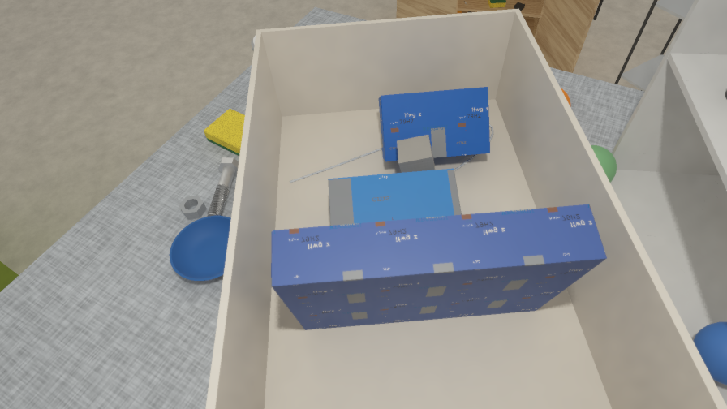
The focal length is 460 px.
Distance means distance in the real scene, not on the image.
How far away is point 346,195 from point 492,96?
38.0 cm

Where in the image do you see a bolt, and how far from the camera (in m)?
(223, 185), 0.701 m

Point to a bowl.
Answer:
(201, 248)

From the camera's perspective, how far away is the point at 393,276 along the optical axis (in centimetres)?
39.6

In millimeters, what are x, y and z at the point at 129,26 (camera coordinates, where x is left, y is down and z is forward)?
(1260, -959, 2468)

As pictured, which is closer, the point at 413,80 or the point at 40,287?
the point at 40,287

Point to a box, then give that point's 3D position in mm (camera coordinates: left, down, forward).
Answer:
[438,118], at (-111, -126, 677)

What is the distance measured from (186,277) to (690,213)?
2.307 ft

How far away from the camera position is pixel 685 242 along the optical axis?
622 millimetres

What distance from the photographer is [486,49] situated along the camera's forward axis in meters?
0.741

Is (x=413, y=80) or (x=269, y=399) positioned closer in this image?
(x=269, y=399)

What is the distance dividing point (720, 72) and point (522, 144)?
0.836 feet

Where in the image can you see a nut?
[192, 203]

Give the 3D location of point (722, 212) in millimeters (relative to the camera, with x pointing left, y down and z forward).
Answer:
(-508, 11, 649)

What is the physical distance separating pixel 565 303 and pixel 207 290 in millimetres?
468

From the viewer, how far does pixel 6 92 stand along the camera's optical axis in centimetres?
216.2

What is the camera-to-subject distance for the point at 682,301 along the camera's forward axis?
0.571 m

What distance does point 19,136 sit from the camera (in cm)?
196.5

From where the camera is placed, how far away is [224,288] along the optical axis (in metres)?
0.428

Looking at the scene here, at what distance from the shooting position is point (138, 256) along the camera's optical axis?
659 millimetres

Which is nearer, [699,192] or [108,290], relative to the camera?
[108,290]
